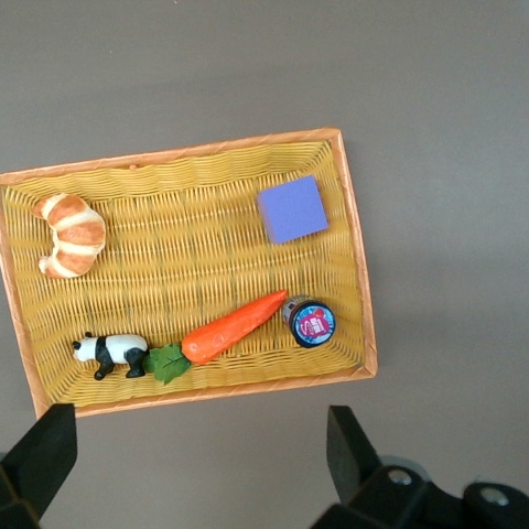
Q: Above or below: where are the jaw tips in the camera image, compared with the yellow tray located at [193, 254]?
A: The jaw tips appear below the yellow tray located at [193, 254] in the camera image.
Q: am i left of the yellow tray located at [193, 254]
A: no
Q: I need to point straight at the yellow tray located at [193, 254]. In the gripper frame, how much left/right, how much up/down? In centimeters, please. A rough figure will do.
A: Go 3cm left and 5cm up.
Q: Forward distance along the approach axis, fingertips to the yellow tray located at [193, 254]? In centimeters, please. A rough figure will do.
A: About 37cm along the axis.
